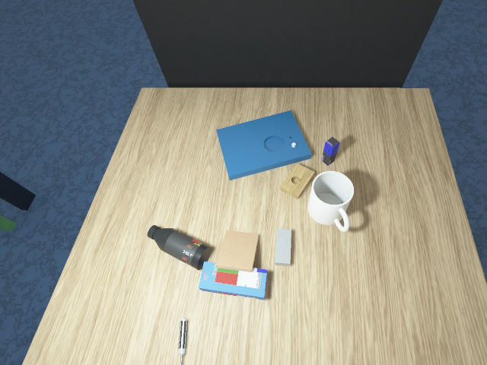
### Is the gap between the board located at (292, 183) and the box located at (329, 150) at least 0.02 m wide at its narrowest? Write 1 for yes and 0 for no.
1

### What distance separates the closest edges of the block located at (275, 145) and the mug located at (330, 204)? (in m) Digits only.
0.10

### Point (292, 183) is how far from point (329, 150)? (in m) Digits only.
0.11

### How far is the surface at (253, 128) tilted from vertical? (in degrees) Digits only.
90

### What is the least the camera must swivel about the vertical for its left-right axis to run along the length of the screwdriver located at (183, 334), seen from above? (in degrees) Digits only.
88

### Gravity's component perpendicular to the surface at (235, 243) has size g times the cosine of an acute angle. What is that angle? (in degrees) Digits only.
23

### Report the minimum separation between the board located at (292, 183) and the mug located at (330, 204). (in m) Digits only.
0.02

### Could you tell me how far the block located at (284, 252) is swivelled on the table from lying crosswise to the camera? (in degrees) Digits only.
83

